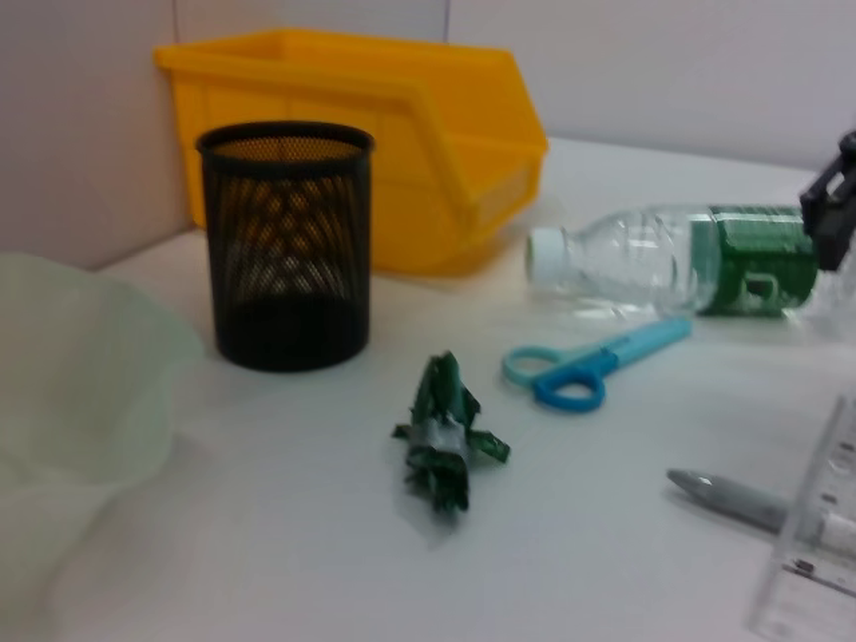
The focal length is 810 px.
(1) How far should the jaws open to grab the holder? Roughly is fine.
Solution: 7 centimeters
